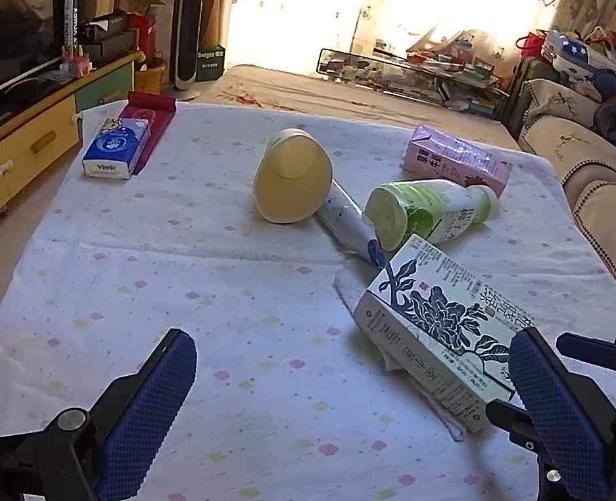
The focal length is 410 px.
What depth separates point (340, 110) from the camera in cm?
202.0

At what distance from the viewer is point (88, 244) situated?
11.89 inches

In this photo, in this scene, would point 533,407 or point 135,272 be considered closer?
point 533,407

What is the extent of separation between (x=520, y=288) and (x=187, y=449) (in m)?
0.31

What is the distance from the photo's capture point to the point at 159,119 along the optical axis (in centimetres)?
44.2

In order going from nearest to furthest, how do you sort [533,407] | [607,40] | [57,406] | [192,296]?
[533,407]
[57,406]
[192,296]
[607,40]

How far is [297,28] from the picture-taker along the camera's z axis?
2.56 meters

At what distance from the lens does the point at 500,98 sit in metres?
2.33

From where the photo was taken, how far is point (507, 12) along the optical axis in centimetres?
222.2

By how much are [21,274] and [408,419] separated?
1.000 ft

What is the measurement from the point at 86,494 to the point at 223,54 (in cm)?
288.7

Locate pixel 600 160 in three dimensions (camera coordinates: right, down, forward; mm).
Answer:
(1259, -375, 1386)

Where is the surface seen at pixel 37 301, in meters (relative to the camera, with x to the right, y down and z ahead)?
(-0.203, 0.040, 0.251)

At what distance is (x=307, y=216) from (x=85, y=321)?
204 millimetres

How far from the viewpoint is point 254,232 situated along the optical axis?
34.6 centimetres

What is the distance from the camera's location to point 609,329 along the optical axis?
12.15 inches

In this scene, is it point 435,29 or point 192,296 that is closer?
point 192,296

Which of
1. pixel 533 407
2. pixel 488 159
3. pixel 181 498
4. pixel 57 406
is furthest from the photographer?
pixel 488 159

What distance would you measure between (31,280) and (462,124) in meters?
2.33

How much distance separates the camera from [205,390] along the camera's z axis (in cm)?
23.1

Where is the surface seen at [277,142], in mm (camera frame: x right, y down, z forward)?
(-26, -88, 324)

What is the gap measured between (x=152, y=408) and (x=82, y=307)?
208mm

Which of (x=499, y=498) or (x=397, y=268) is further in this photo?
(x=397, y=268)
